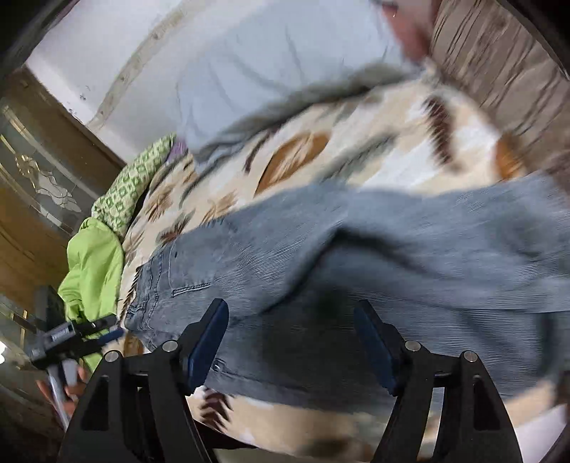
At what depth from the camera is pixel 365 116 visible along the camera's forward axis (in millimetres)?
335

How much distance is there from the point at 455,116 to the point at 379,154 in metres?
0.163

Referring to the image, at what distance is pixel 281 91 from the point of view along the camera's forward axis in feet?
1.234

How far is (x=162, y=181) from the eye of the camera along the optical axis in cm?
70.8

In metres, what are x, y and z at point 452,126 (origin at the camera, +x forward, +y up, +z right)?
(0.225, 0.175, 0.249)

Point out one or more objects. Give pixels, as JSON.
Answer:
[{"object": "wooden door", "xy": [43, 178]}, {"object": "lime-green cloth", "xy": [93, 256]}, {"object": "pants", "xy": [428, 249]}]

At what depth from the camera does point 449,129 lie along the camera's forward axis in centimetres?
22.7

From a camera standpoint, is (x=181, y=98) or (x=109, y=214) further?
(x=109, y=214)

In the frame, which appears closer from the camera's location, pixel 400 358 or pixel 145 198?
pixel 400 358

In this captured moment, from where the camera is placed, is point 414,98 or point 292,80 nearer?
point 414,98

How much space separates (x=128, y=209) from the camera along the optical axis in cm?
66.5

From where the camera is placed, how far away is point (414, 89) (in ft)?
0.978

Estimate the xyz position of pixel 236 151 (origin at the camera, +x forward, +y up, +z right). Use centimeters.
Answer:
(51.6, 23.5, -13.2)

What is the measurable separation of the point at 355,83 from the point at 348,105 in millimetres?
57

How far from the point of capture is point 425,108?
0.266m

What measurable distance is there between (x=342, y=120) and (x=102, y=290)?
79.9 cm

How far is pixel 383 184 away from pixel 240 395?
12.18 inches

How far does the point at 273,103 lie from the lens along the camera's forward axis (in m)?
0.395
